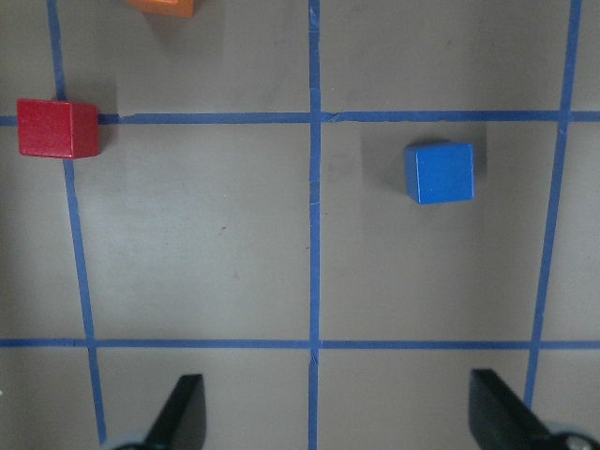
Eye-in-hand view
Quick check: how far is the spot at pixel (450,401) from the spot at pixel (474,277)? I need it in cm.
~14.8cm
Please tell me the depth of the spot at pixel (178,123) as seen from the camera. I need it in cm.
~42.0cm
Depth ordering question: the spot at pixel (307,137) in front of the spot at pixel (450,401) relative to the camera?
yes
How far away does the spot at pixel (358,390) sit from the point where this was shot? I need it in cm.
~48.5cm
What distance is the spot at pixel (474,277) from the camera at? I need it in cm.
~45.1cm
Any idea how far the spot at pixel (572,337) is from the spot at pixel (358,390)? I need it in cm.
~23.6cm
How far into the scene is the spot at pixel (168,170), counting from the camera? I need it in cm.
~43.1cm
